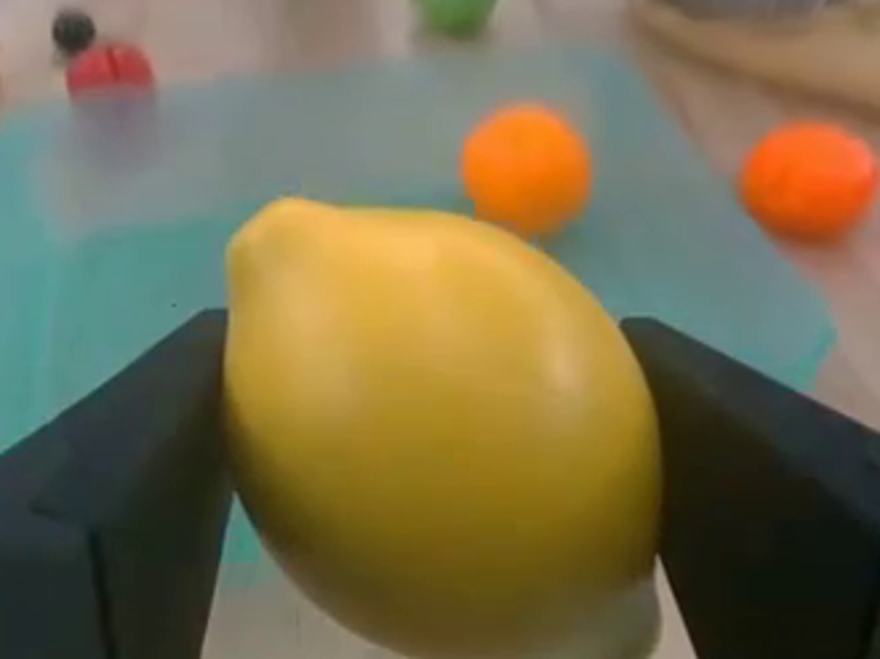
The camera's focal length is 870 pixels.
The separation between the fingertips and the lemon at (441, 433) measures 3 cm.
